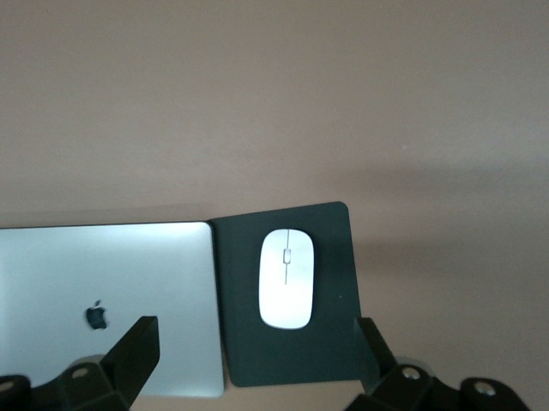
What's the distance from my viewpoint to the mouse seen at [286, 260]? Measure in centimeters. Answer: About 35.7 centimeters
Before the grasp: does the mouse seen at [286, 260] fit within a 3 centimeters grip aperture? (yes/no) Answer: No
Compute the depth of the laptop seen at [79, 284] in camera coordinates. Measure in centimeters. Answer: About 39.1 centimeters
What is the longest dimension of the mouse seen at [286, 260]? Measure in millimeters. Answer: About 113 millimeters
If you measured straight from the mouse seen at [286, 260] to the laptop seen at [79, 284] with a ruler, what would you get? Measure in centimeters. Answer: About 25.0 centimeters
